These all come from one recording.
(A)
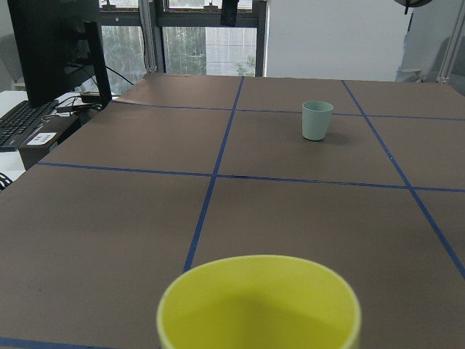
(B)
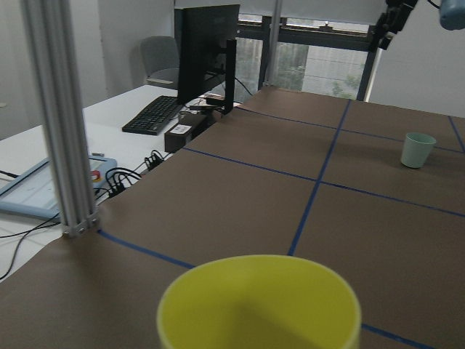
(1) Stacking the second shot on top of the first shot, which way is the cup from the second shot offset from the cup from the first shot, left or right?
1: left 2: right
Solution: 2: right
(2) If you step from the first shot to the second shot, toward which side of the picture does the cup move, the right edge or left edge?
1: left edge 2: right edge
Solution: 2: right edge
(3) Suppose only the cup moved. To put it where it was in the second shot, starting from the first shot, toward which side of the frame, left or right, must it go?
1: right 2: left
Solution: 1: right
